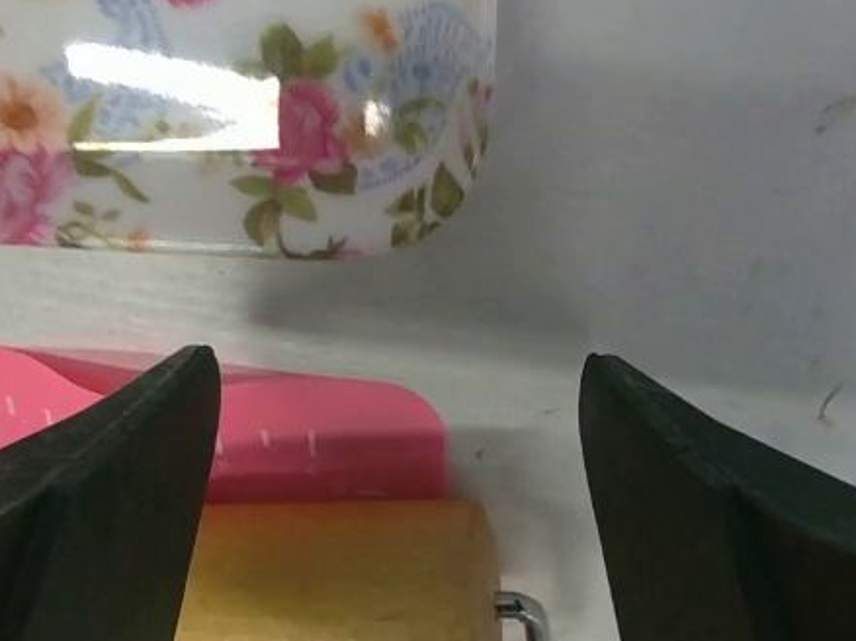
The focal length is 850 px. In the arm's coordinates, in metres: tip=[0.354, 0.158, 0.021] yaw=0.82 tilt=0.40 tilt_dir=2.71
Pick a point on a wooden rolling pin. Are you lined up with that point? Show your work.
Wooden rolling pin: at (337, 620)
Going straight down, the gripper lands at: (404, 333)
Error right in the image ≈ -0.008 m
Error up in the image ≈ -0.040 m
Image right, in the arm's axes = (cos(yaw), sin(yaw)) = (cos(0.82), sin(0.82)) = (0.682, 0.731)
Image up, in the arm's axes = (-sin(yaw), cos(yaw)) = (-0.731, 0.682)
Move = error right · image right + error up · image up = -0.008 · (0.682, 0.731) + (-0.040) · (-0.731, 0.682) = (0.024, -0.033) m
Target = tip + move = (0.354, 0.158) + (0.024, -0.033) = (0.378, 0.125) m
Distance to move = √(0.024² + (-0.033)²) = 0.041 m
Lined up (within 0.02 m)? 0.041 ≥ 0.02, so no
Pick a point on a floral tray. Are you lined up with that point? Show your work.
Floral tray: at (77, 20)
Going straight down, the gripper lands at: (404, 333)
Error right in the image ≈ -0.052 m
Error up in the image ≈ 0.057 m
Image right, in the arm's axes = (cos(yaw), sin(yaw)) = (cos(0.82), sin(0.82)) = (0.682, 0.731)
Image up, in the arm's axes = (-sin(yaw), cos(yaw)) = (-0.731, 0.682)
Move = error right · image right + error up · image up = -0.052 · (0.682, 0.731) + 0.057 · (-0.731, 0.682) = (-0.077, 0.001) m
Target = tip + move = (0.354, 0.158) + (-0.077, 0.001) = (0.277, 0.159) m
Distance to move = √((-0.077)² + 0.001²) = 0.077 m
Lined up (within 0.02 m)? 0.077 ≥ 0.02, so no
